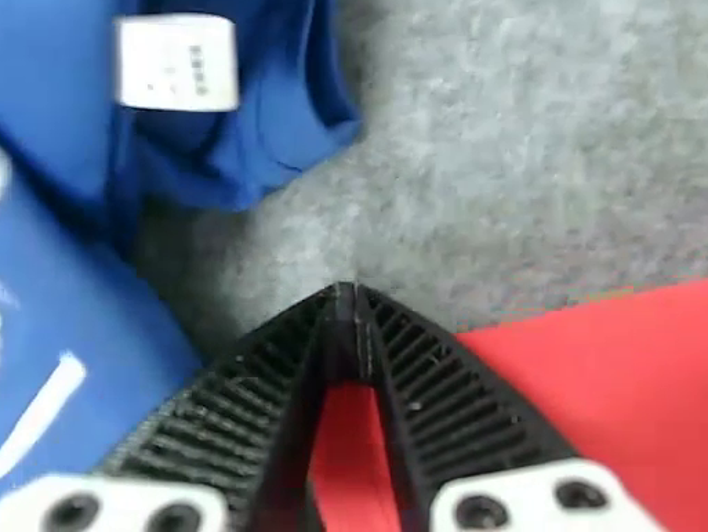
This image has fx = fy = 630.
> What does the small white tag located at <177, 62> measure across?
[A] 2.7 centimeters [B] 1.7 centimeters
[B]
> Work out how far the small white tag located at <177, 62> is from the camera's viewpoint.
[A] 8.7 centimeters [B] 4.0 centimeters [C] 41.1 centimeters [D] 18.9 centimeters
[A]
